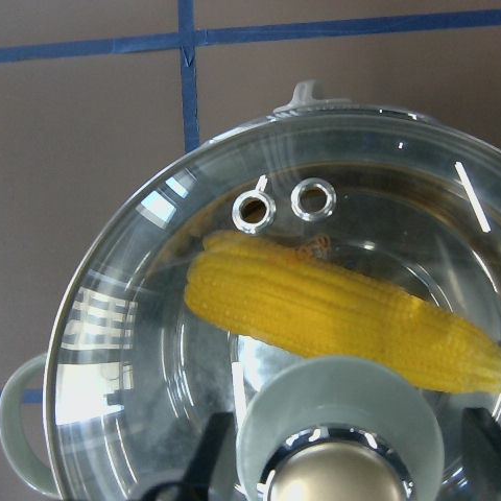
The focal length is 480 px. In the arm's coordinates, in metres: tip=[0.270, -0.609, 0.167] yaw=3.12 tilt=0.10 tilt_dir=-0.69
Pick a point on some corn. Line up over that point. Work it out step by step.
Corn: at (267, 291)
Spot straight below the gripper: (346, 428)
Gap right in the image ≈ -0.037 m
Gap up in the image ≈ 0.037 m
Image right, in the arm's axes = (cos(yaw), sin(yaw)) = (cos(3.12), sin(3.12)) = (-1.000, 0.022)
Image up, in the arm's axes = (-sin(yaw), cos(yaw)) = (-0.022, -1.000)
Move = gap right × image right + gap up × image up = -0.037 × (-1.000, 0.022) + 0.037 × (-0.022, -1.000) = (0.036, -0.038) m
Target = tip + move = (0.270, -0.609) + (0.036, -0.038) = (0.306, -0.647) m
Length of the move = √(0.036² + (-0.038)²) = 0.052 m
Lined up to begin with (within 0.02 m)? 0.052 ≥ 0.02, so no
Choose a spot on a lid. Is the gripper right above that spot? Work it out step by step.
Lid: at (118, 364)
Spot straight below the gripper: (346, 428)
Gap right in the image ≈ -0.105 m
Gap up in the image ≈ 0.006 m
Image right, in the arm's axes = (cos(yaw), sin(yaw)) = (cos(3.12), sin(3.12)) = (-1.000, 0.022)
Image up, in the arm's axes = (-sin(yaw), cos(yaw)) = (-0.022, -1.000)
Move = gap right × image right + gap up × image up = -0.105 × (-1.000, 0.022) + 0.006 × (-0.022, -1.000) = (0.105, -0.008) m
Target = tip + move = (0.270, -0.609) + (0.105, -0.008) = (0.375, -0.617) m
Length of the move = √(0.105² + (-0.008)²) = 0.105 m
Lined up (within 0.02 m)? 0.105 ≥ 0.02, so no
